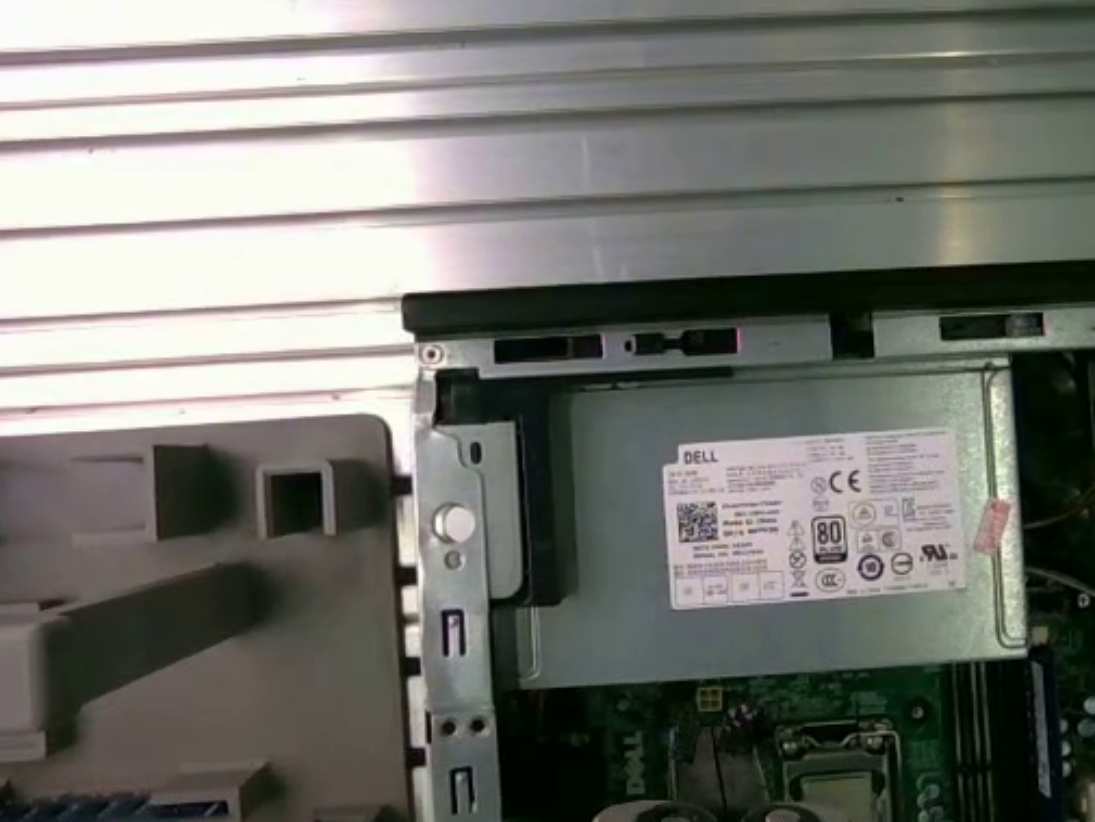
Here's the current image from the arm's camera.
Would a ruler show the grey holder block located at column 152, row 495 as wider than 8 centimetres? no
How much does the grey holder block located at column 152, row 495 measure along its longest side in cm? 6.2 centimetres
